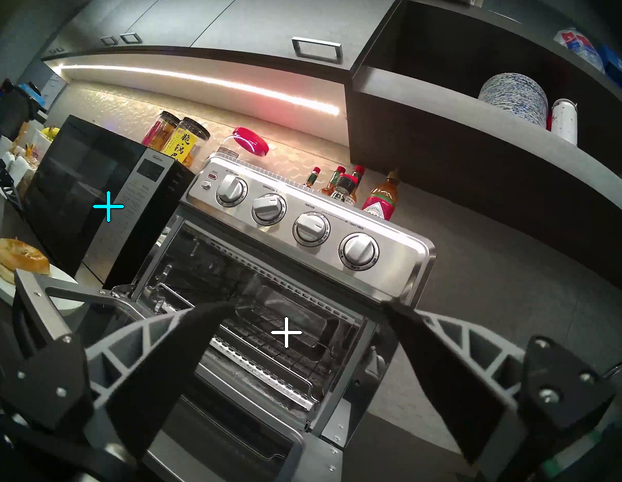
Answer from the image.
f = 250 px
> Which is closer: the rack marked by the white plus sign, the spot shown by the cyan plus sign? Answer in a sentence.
Looking at the rack marked by the white plus sign and the spot shown by the cyan plus sign, the camera sits closer to the rack marked by the white plus sign.
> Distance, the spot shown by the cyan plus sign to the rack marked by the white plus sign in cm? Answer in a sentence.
A straight line from the spot shown by the cyan plus sign to the rack marked by the white plus sign would be 39.8cm long.
